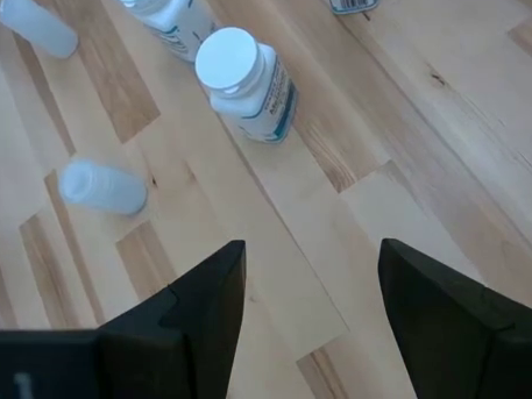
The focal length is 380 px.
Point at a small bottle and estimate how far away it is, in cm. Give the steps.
Location: (23, 15)
Opposite edges: (27, 40), (47, 10)
Size in the image = √((47 - 27)² + (40 - 10)²) = 36 px
Real size ≈ 3.3 cm
Depth = focal length × real size / size in the image = 380 × 3.3 / 36 = 34.8 cm
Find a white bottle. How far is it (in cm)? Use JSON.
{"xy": [241, 72], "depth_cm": 21.6}
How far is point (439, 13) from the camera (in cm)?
27.3
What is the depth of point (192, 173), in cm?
30.9
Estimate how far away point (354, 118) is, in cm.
27.7
